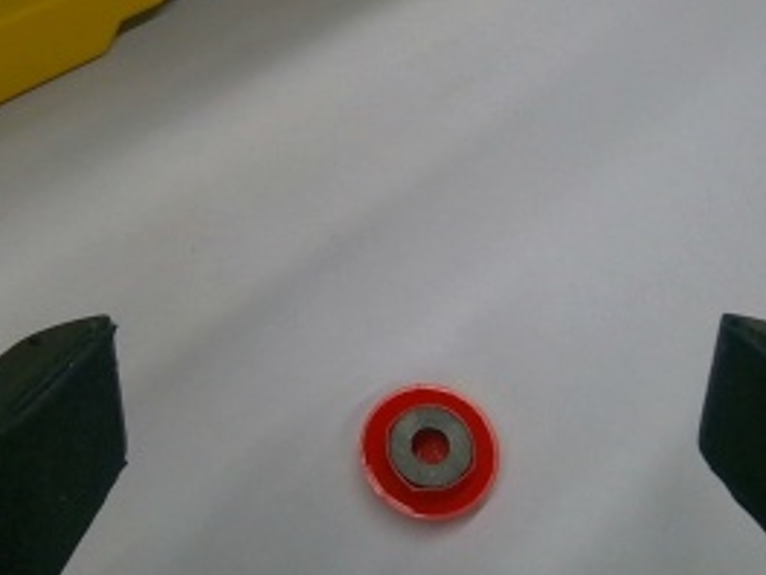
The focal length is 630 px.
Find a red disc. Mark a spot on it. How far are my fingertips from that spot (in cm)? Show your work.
Where the fingertips would meet: pixel (399, 347), depth ~ 11.4 cm
Red disc: pixel (425, 500), depth ~ 13.0 cm
Ahead = object depth - fingertip depth = 13.0 - 11.4 = 1.6 cm
Right of the fingertips ~ 0.7 cm
Down from the fingertips ~ 3.3 cm
Straight-line distance = sqrt(ahead**2 + right**2 + down**2) = sqrt(1.6**2 + 0.7**2 + 3.3**2) = 3.7 cm
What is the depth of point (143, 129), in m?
0.188
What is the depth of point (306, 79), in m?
0.200
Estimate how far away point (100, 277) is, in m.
0.161
